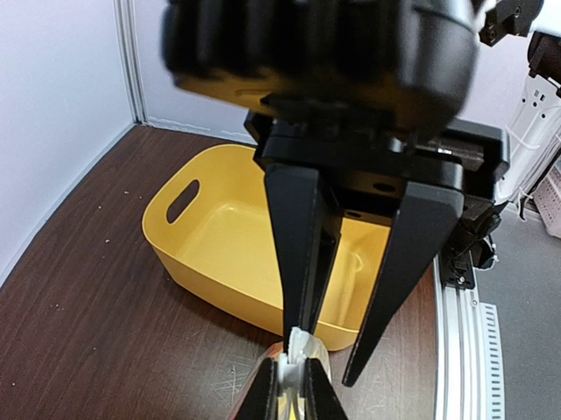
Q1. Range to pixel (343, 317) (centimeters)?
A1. approximately 38.7 centimeters

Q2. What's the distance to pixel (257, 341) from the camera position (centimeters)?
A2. approximately 35.6 centimeters

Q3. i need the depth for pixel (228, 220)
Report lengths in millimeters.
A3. approximately 478 millimeters

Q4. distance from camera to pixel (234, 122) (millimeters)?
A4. approximately 653 millimeters

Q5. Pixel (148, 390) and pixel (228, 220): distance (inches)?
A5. approximately 11.4 inches

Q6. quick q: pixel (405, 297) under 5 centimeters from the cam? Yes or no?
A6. no

